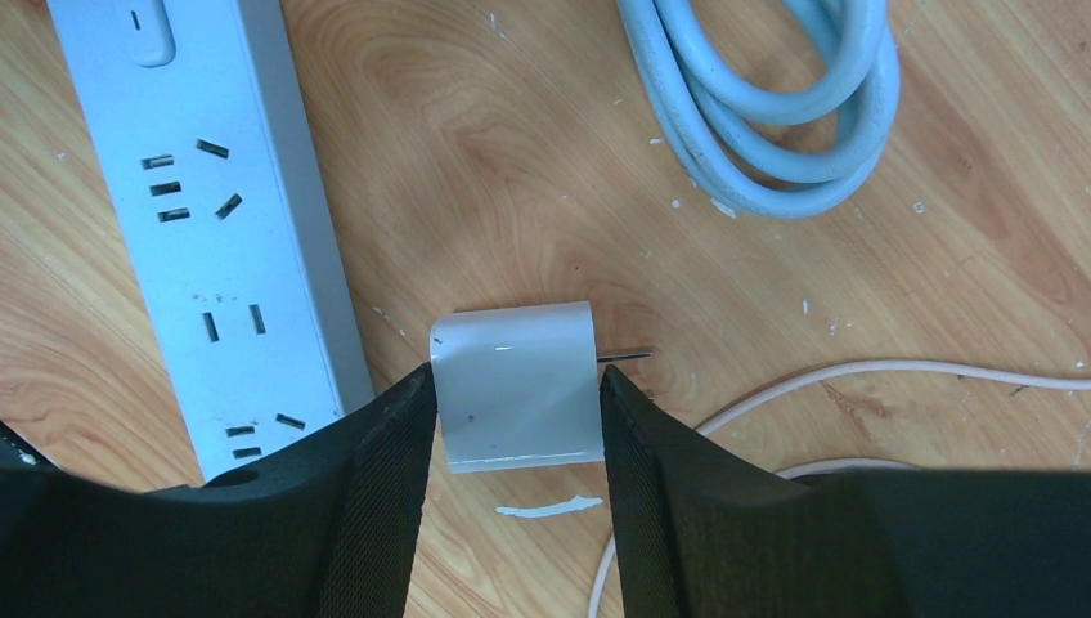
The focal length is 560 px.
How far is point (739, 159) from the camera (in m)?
0.148
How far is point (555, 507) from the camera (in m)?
0.177
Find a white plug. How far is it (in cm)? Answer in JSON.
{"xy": [515, 367], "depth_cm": 13.8}
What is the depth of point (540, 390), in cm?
13.9
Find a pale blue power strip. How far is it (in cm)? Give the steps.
Pixel: (212, 218)
Opposite edges: (125, 241), (319, 178)
Apparent span = √((319 − 125)² + (241 − 178)²) = 204 px
True span ≈ 4.9 cm
Depth = focal length × true span / apparent span = 560 × 4.9 / 204 = 13.5 cm
